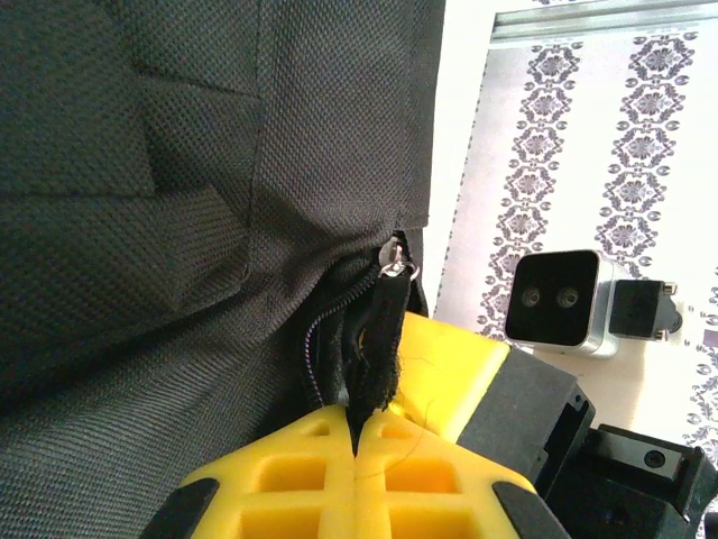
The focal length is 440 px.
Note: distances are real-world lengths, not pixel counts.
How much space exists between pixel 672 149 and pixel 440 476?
2.168 ft

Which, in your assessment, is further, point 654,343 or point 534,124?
point 534,124

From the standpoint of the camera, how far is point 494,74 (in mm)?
687

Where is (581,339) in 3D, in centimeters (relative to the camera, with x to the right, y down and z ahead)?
(9.0, 2.6, 17.2)

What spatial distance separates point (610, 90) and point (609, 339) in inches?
22.63

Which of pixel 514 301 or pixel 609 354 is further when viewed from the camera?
pixel 514 301

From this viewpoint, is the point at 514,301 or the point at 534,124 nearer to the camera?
the point at 514,301

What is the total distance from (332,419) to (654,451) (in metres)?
0.12

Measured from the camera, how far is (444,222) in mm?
573

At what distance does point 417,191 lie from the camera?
0.13 meters

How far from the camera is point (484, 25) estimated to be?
1.879 feet

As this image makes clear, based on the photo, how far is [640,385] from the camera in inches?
6.72

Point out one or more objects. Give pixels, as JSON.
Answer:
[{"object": "student bag", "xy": [168, 225]}, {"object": "small metal ring", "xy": [394, 261]}]

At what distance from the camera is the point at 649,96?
0.58 m

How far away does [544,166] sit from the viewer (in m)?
0.64

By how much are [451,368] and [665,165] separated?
1.981 feet

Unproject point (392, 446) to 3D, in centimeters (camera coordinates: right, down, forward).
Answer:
(0.7, 2.9, 7.4)

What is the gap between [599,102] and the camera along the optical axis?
0.61 m
